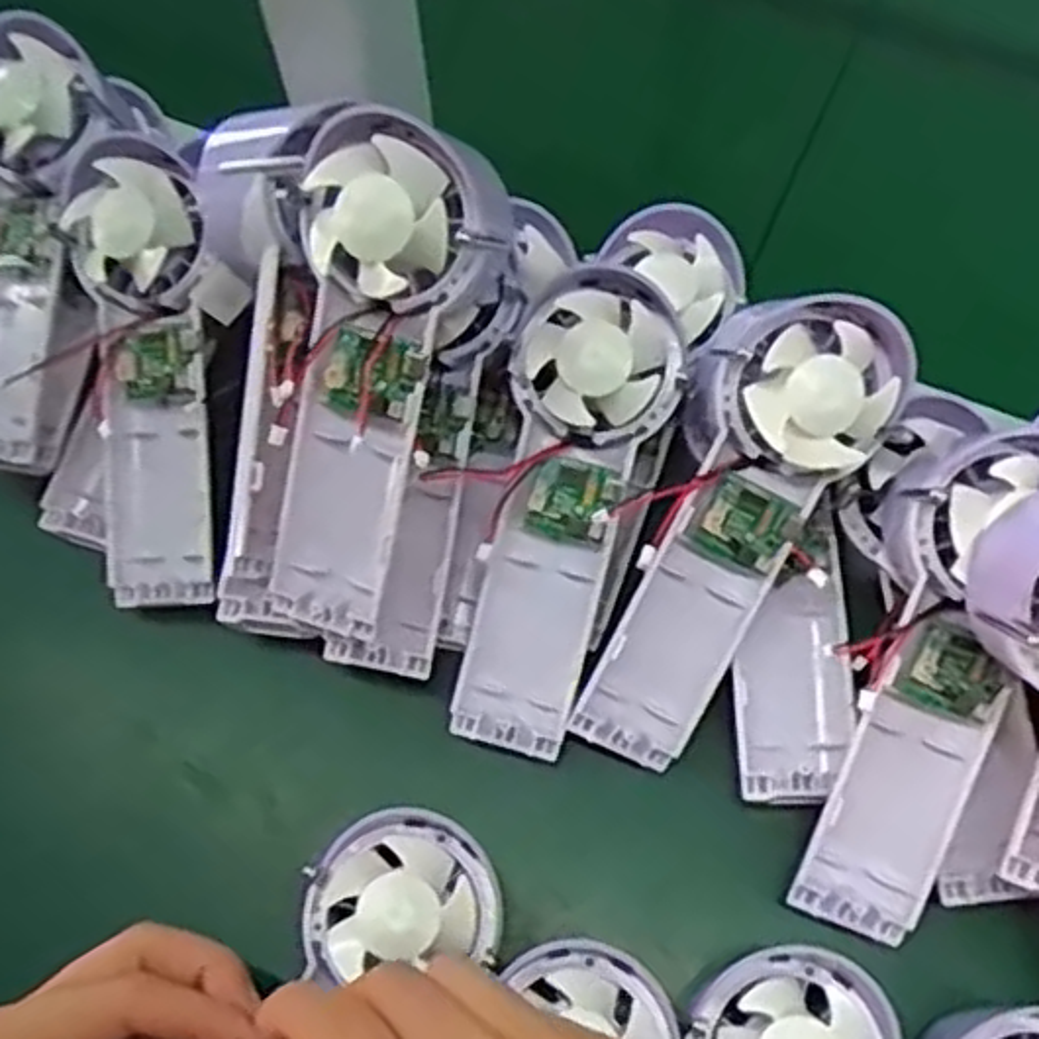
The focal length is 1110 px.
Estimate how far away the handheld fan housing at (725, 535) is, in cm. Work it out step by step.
Edges: (855, 294), (573, 737)
Actual size: about 18.9 cm
Size in pixels = sqrt((855 - 573)^2 + (737 - 294)^2) = 525 px
Distance from the camera = focal length * actual size / size in pixels = 1110 * 18.9 / 525 = 40.0 cm
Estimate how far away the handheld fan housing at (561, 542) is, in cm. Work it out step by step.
Edges: (627, 269), (487, 744)
Actual size: about 18.2 cm
Size in pixels = sqrt((627 - 487)^2 + (744 - 269)^2) = 495 px
Distance from the camera = focal length * actual size / size in pixels = 1110 * 18.2 / 495 = 40.8 cm
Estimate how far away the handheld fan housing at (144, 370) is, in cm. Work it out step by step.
Edges: (138, 134), (201, 605)
Actual size: about 17.4 cm
Size in pixels = sqrt((201 - 138)^2 + (605 - 134)^2) = 475 px
Distance from the camera = focal length * actual size / size in pixels = 1110 * 17.4 / 475 = 40.7 cm
